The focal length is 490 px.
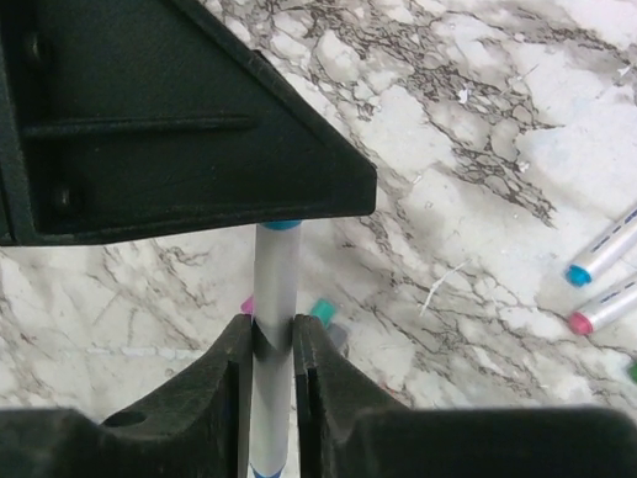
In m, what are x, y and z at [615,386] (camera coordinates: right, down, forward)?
(0.155, 0.077, 0.253)

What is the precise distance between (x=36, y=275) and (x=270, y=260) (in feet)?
0.921

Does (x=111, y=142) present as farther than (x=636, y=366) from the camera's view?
No

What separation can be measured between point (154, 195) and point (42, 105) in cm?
2.9

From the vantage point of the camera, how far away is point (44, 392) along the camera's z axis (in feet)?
1.061

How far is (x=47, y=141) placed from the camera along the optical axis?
0.099 meters

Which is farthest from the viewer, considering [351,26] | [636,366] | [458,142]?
[351,26]

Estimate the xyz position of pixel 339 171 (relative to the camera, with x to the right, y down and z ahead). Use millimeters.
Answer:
(5, -16, 121)

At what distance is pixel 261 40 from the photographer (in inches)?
13.16

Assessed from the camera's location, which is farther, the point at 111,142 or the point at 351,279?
the point at 351,279

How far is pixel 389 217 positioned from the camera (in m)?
0.294

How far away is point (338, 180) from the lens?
0.122 meters

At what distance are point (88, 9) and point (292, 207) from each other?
2.38 inches

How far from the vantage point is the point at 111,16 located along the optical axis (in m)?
0.100

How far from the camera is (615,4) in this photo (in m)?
0.289

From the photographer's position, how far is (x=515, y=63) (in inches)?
11.60

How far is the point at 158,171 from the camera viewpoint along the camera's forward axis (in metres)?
0.111

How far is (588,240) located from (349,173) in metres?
0.203

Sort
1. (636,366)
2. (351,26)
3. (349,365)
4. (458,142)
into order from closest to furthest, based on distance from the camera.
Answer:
1. (349,365)
2. (636,366)
3. (458,142)
4. (351,26)

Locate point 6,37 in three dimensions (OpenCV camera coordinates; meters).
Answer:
(-0.057, -0.037, 0.087)

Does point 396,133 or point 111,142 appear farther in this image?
point 396,133

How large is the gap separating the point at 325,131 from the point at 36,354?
312mm
